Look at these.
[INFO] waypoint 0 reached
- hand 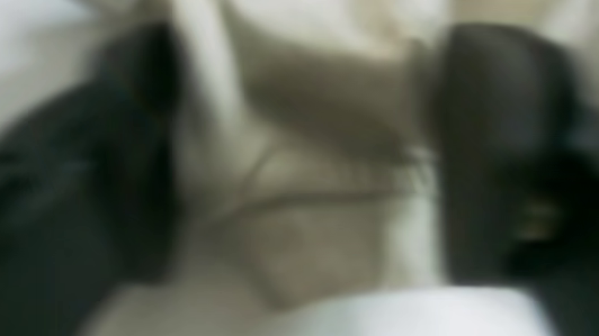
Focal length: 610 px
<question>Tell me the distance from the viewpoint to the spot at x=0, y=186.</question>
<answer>7.5 centimeters</answer>
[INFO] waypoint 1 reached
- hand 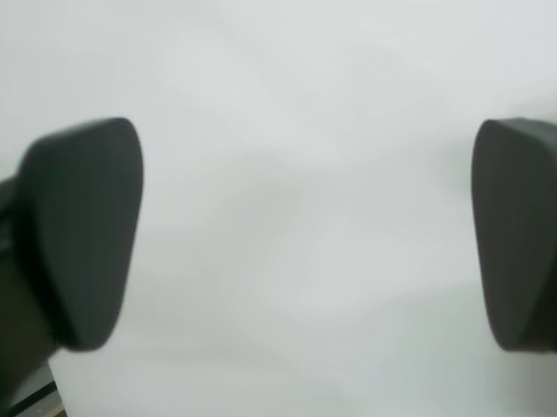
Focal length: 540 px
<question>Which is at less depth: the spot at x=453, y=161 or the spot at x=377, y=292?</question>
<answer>the spot at x=453, y=161</answer>
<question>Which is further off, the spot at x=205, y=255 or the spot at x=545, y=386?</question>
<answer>the spot at x=205, y=255</answer>
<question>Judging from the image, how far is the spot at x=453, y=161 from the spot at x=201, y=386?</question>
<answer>17.0 centimeters</answer>
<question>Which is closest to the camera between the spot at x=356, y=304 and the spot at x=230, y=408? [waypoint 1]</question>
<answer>the spot at x=356, y=304</answer>
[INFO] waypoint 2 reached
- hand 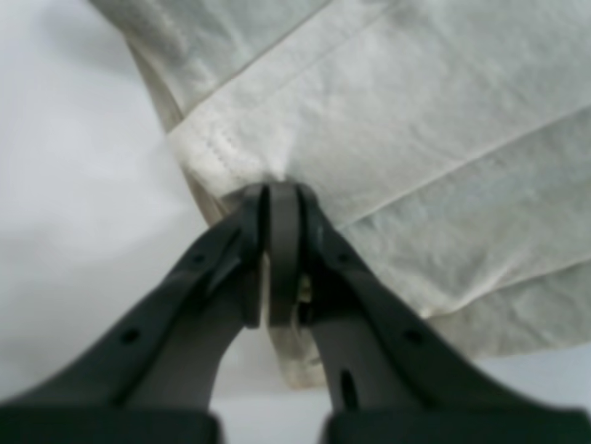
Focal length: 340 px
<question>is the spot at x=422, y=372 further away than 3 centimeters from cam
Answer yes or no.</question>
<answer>yes</answer>
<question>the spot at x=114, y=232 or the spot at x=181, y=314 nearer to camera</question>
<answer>the spot at x=181, y=314</answer>
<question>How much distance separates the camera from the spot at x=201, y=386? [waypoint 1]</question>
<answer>27.2 centimeters</answer>
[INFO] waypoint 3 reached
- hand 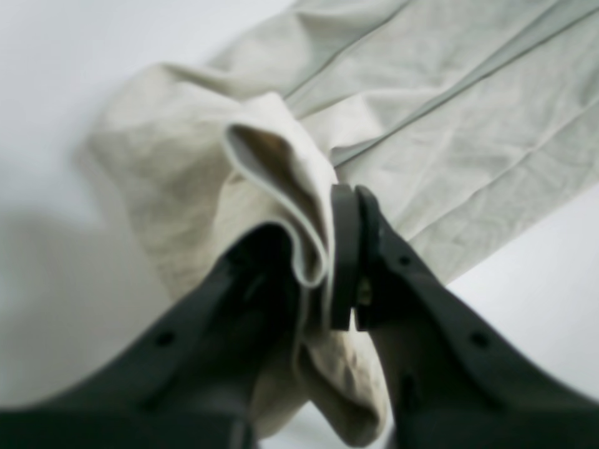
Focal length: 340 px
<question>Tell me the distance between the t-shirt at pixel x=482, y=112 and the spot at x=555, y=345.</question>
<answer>15.3 centimeters</answer>
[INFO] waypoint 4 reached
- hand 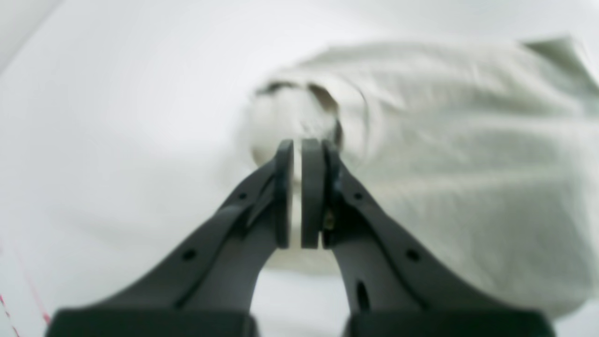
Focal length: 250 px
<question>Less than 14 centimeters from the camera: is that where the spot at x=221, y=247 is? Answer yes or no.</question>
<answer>yes</answer>
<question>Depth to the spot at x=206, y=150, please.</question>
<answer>22.8 centimeters</answer>
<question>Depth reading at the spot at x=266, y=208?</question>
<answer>8.6 centimeters</answer>
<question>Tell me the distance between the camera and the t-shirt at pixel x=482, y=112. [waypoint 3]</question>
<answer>19.6 centimeters</answer>
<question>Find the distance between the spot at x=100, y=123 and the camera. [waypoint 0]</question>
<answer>8.4 centimeters</answer>
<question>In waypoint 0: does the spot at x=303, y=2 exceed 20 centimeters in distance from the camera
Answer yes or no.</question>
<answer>no</answer>
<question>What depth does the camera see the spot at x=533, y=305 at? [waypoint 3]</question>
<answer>19.8 centimeters</answer>
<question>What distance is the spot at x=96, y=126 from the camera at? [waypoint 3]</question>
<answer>18.8 centimeters</answer>
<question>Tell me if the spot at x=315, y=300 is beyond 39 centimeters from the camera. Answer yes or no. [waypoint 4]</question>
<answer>no</answer>
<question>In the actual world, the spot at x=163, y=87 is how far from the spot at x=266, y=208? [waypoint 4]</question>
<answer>22.0 centimeters</answer>
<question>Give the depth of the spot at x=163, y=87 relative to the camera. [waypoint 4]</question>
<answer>24.2 centimeters</answer>
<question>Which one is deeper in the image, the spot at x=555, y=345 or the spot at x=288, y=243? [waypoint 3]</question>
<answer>the spot at x=555, y=345</answer>
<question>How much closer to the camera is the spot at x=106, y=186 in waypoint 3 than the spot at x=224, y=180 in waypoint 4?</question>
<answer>3.3 centimeters</answer>
